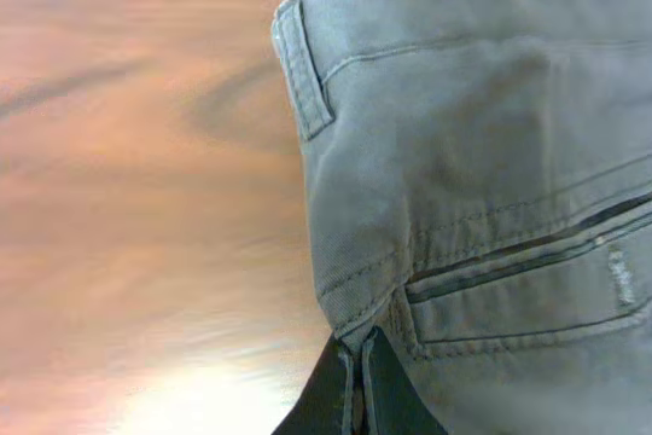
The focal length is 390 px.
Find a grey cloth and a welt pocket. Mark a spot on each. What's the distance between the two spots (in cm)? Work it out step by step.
Grey cloth: pixel (522, 125), depth ≈ 17.7 cm
Welt pocket: pixel (565, 283), depth ≈ 16.6 cm
Gap in the image plane ≈ 7.1 cm
Depth gap = 17.7 - 16.6 = 1.1 cm
Distance = sqrt(gap in the image plane^2 + depth gap^2) = sqrt(7.1^2 + 1.1^2) = 7.2 cm
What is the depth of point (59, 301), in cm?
18.9
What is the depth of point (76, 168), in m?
0.197
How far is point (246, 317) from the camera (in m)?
0.191
